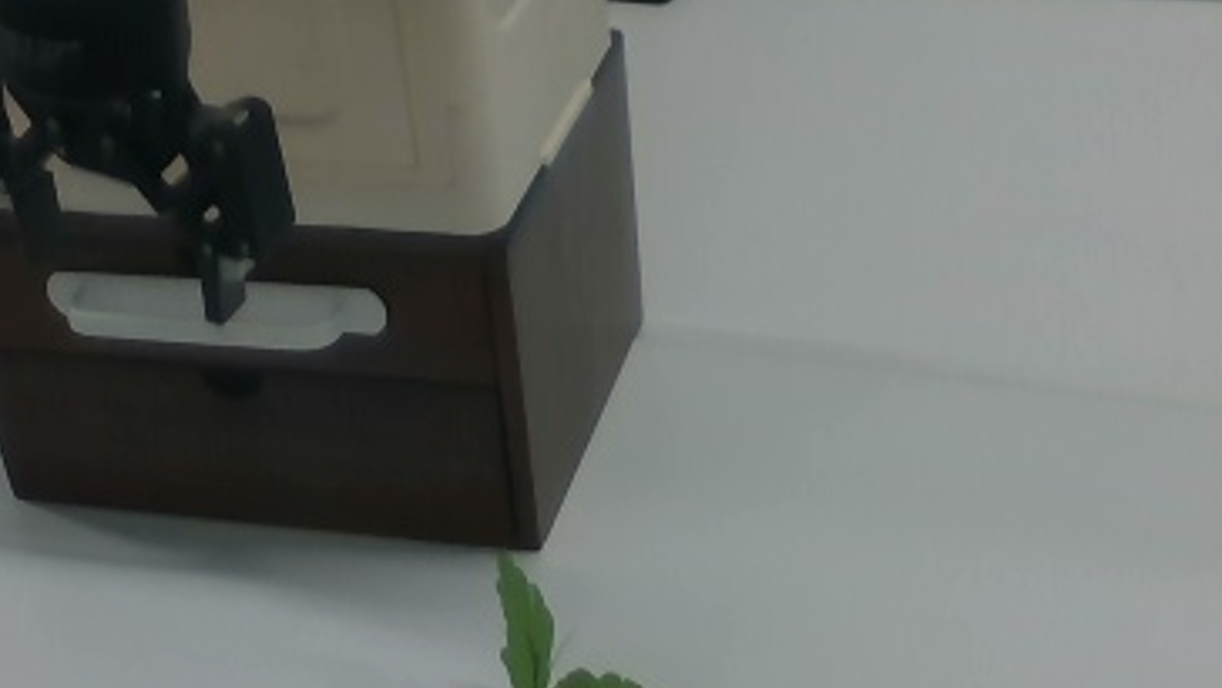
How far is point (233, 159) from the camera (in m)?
0.762
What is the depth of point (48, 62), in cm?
74.1
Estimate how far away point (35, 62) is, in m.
0.743
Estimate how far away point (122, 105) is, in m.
0.775
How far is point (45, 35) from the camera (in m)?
0.733
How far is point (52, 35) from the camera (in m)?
0.732
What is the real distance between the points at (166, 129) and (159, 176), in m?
0.022
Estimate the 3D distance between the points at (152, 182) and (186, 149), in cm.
3.0
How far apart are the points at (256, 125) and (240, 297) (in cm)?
8.3
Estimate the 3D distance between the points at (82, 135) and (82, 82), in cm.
5.4
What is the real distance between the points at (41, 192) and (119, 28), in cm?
13.9
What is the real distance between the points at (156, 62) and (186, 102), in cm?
3.0
